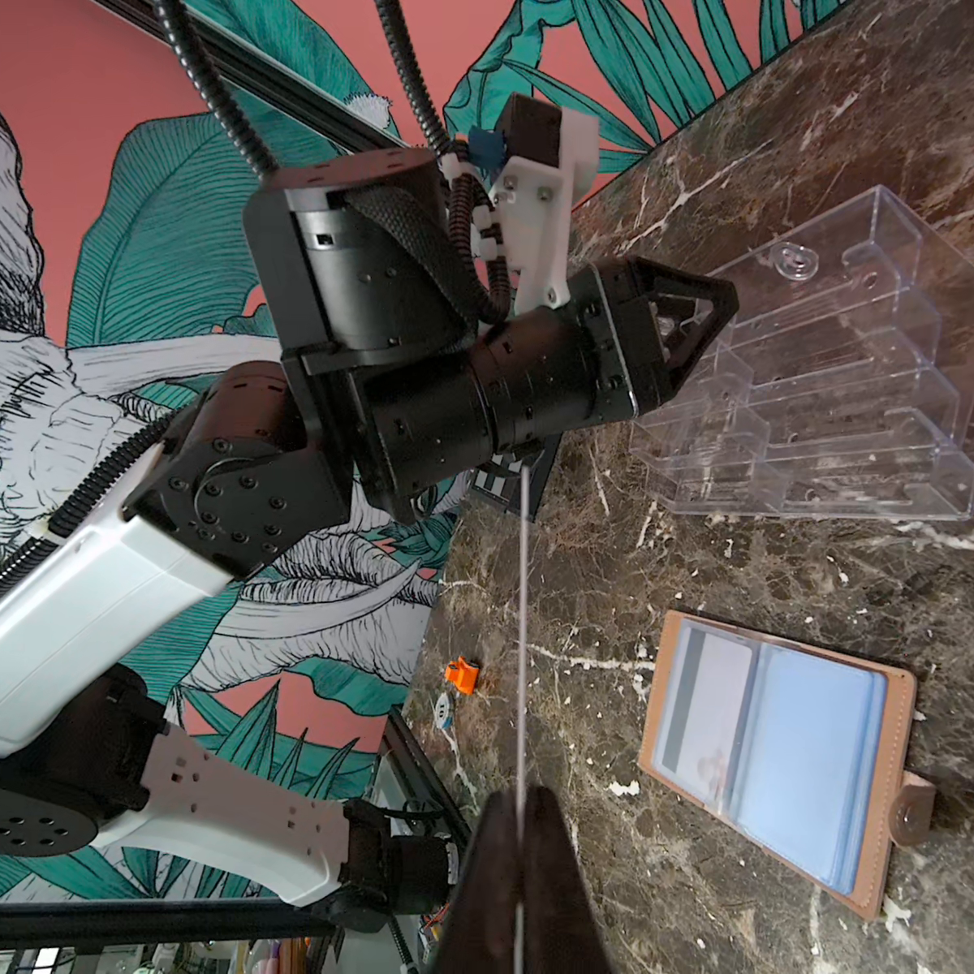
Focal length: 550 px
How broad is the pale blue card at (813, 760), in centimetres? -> The pale blue card at (813, 760): about 6.4 centimetres.
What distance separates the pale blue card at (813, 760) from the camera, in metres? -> Somewhere near 0.279 metres.
